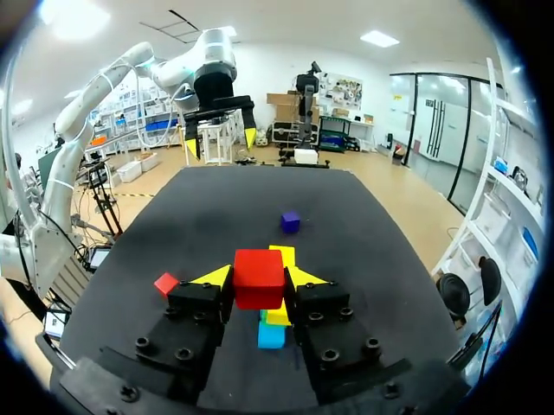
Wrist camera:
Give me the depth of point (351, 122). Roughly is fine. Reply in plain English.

The camera sees point (351, 122) at a depth of 362 cm.

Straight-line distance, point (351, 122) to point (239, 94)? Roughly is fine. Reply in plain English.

In the real scene, point (351, 122) and point (239, 94) are separated by 265 cm, point to point.

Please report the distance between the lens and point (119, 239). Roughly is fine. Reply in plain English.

From the lens, point (119, 239) is about 32 cm away.

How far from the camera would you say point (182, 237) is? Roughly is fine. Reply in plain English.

The z-distance from the camera to point (182, 237) is 35 cm.

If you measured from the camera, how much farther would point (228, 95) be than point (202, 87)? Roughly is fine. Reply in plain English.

Point (228, 95) is farther from the camera than point (202, 87) by 4 cm.

